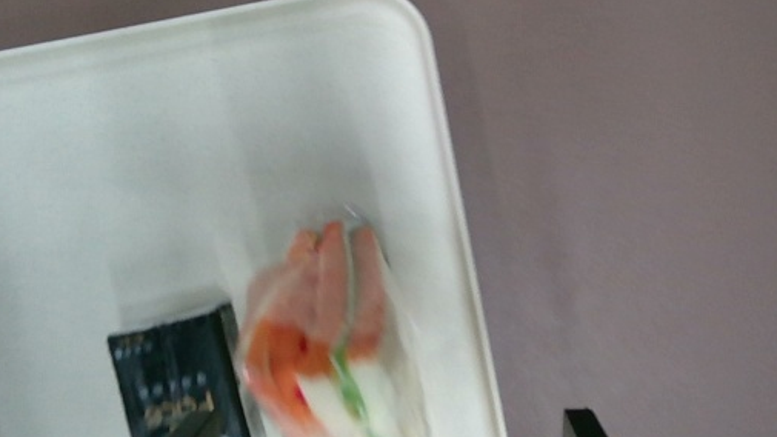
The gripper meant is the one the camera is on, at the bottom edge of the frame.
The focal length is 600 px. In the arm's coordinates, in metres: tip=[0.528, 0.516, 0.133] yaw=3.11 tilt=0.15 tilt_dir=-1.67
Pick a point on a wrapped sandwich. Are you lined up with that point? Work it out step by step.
Wrapped sandwich: pixel (339, 374)
Going straight down, the gripper lands at: (414, 326)
Error right in the image ≈ -0.021 m
Error up in the image ≈ 0.002 m
Image right, in the arm's axes = (cos(yaw), sin(yaw)) = (cos(3.11), sin(3.11)) = (-1.000, 0.032)
Image up, in the arm's axes = (-sin(yaw), cos(yaw)) = (-0.032, -1.000)
Move = error right · image right + error up · image up = -0.021 · (-1.000, 0.032) + 0.002 · (-0.032, -1.000) = (0.021, -0.003) m
Target = tip + move = (0.528, 0.516) + (0.021, -0.003) = (0.549, 0.513) m
Distance to move = √(0.021² + (-0.003)²) = 0.021 m
Lined up (within 0.02 m)? 0.021 ≥ 0.02, so no
